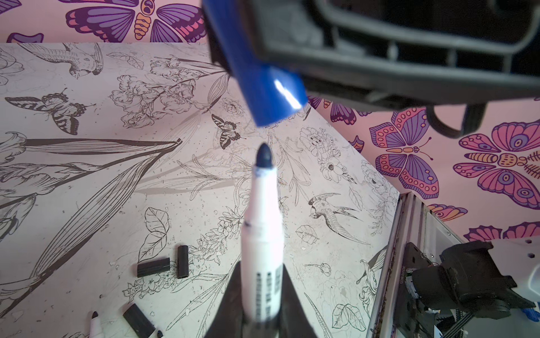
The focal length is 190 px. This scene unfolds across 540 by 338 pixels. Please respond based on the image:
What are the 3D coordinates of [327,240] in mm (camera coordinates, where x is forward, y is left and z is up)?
(365, -132, -135)

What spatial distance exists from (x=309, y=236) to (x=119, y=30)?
0.571m

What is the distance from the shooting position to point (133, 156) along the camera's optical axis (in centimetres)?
29.5

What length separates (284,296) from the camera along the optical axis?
0.227 ft

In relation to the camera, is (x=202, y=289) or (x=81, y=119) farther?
(x=81, y=119)

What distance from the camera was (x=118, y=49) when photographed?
409 mm

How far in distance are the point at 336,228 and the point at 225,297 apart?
0.371m

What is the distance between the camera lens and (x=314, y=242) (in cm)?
34.9

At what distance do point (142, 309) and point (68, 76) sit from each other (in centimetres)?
37.1

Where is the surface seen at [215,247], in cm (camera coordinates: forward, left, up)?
(27.4, 6.3, -11.1)

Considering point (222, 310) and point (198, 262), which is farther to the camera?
point (198, 262)

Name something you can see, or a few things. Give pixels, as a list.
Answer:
- blue cap (264, 88)

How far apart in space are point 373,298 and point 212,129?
424mm

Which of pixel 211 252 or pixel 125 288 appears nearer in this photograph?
pixel 125 288

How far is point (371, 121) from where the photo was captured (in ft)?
1.950

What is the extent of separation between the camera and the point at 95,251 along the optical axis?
217mm

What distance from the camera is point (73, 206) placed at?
0.231m

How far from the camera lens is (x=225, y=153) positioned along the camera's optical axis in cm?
37.6
